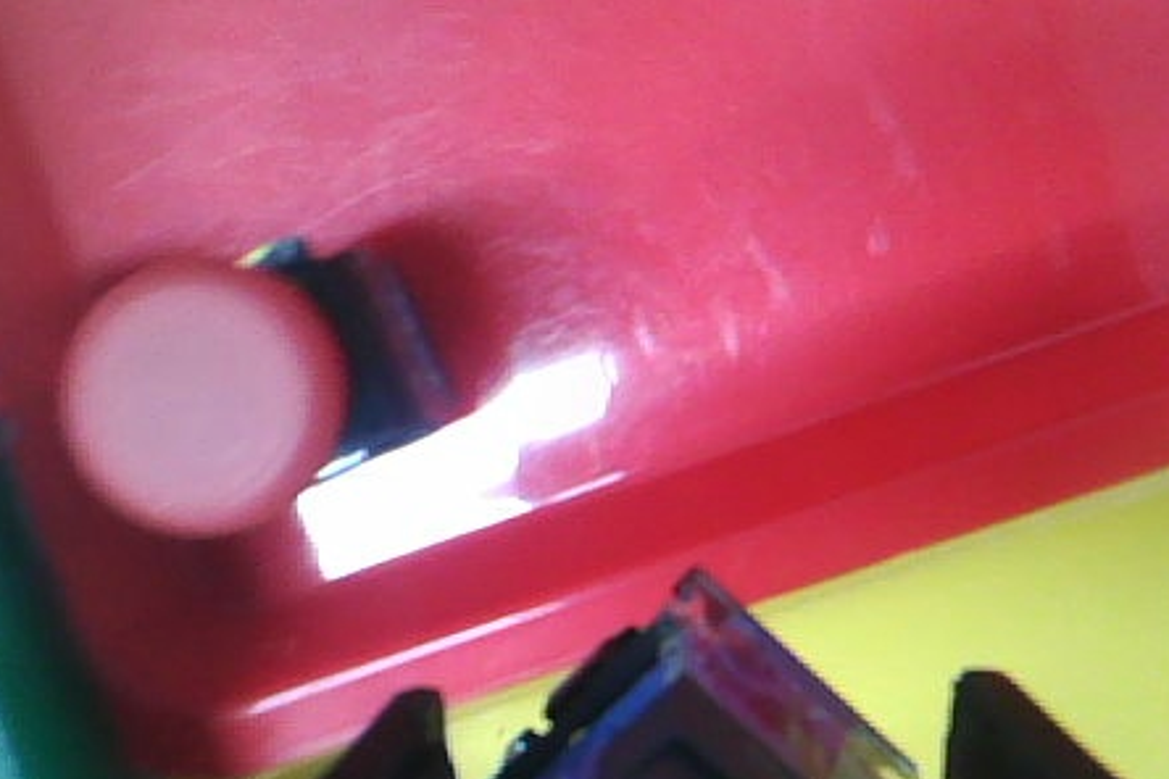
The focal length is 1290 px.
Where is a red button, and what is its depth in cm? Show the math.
Pixel: (204, 396)
Endpoints: (205, 261), (205, 535)
Span in the image = 535 - 261 = 274 px
True span ≈ 3.8 cm
Depth = focal length · true span / span in the image = 1290 · 3.8 / 274 = 17.9 cm
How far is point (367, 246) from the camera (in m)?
0.253
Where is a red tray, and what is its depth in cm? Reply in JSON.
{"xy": [851, 198], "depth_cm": 25.2}
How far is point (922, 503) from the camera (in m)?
0.228
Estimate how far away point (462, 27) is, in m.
0.249
